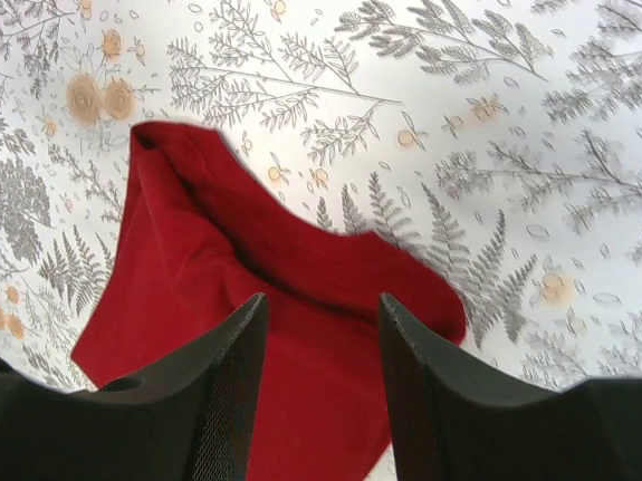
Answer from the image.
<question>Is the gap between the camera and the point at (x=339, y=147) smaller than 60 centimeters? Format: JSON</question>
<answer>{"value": true}</answer>
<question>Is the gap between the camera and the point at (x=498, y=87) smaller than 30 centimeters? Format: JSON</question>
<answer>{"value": true}</answer>
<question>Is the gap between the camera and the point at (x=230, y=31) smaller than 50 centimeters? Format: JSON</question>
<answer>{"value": true}</answer>
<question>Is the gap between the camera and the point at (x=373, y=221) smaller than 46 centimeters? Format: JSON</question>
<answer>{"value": true}</answer>
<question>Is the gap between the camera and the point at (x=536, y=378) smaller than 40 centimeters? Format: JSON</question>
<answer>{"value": true}</answer>
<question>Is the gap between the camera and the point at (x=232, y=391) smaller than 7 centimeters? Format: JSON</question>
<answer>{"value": false}</answer>
